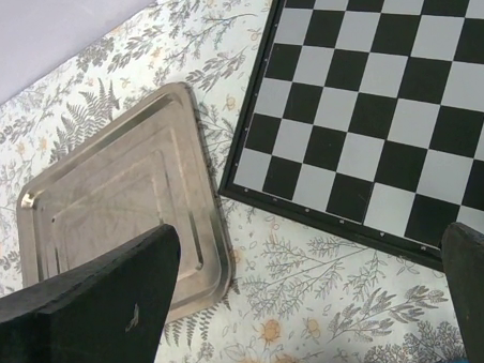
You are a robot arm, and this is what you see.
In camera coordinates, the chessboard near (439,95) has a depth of 361mm.
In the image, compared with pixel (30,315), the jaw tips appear higher.
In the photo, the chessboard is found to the right of the gripper.
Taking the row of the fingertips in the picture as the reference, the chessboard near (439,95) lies above it.
